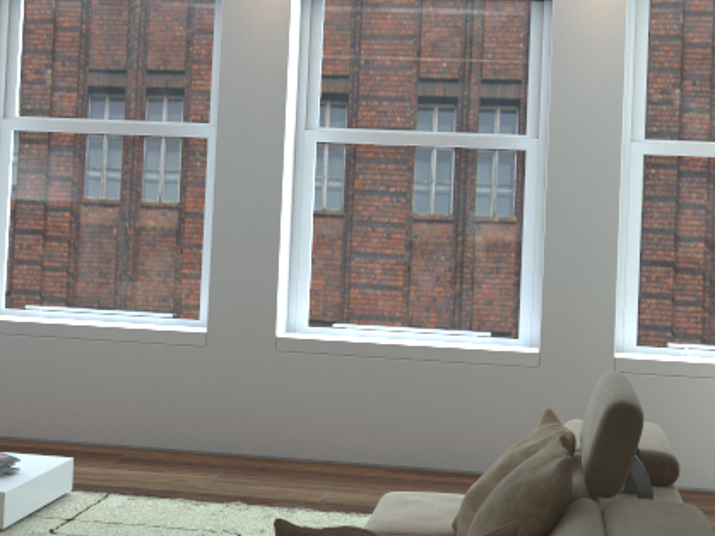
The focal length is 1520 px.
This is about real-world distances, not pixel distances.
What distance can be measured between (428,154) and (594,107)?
39.9 inches

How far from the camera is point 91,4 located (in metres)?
8.93

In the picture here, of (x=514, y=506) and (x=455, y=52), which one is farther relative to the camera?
(x=455, y=52)

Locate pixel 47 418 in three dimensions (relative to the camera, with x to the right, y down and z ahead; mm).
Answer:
(-1766, 852, 8656)

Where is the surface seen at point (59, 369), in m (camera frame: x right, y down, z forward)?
(-1.70, 0.57, 8.64)

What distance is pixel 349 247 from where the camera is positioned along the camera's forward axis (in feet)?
28.7

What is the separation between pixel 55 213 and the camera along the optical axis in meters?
8.96

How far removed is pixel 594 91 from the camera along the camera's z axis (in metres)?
8.20

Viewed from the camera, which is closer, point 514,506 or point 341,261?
point 514,506

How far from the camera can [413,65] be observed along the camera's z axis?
8.69 meters

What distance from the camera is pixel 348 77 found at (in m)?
8.74

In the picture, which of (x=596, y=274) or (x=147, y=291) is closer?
(x=596, y=274)

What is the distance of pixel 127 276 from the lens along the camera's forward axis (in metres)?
8.91

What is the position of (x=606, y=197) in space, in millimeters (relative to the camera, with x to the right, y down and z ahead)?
(1336, -381, 8211)

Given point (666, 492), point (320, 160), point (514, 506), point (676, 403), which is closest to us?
point (514, 506)

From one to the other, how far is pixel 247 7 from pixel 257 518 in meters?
3.04

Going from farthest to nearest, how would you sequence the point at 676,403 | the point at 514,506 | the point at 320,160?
the point at 320,160
the point at 676,403
the point at 514,506

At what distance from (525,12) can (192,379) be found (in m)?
2.80

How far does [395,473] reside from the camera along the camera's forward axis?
826 cm

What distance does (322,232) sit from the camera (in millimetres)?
8753

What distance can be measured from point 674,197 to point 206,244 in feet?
8.78

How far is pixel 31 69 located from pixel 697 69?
388cm

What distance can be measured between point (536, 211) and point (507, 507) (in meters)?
4.76
